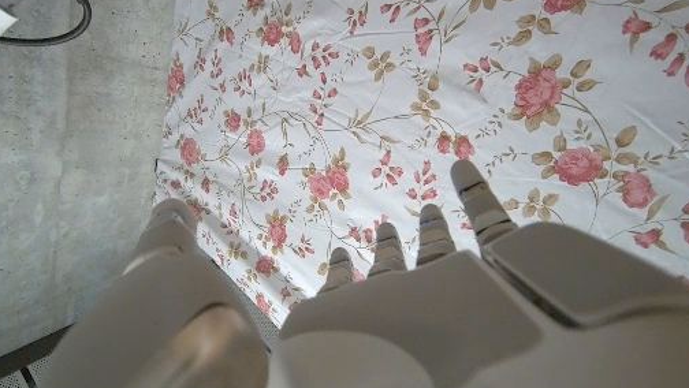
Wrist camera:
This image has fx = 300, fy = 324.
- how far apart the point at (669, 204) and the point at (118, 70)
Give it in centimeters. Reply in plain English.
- A straight line from the point at (669, 204) to the point at (118, 70) would be 104.5 cm long.
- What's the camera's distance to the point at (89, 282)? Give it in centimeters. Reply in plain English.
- Looking through the camera, the point at (89, 282) is about 91.3 cm away.
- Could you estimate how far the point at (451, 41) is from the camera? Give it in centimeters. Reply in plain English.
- The point at (451, 41) has a depth from the camera of 49.8 cm.
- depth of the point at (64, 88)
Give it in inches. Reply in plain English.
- The point at (64, 88) is at a depth of 25.1 in.
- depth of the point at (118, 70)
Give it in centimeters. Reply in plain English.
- The point at (118, 70) lies at roughly 71.1 cm from the camera.
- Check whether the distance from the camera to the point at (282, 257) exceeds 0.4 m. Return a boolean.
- true
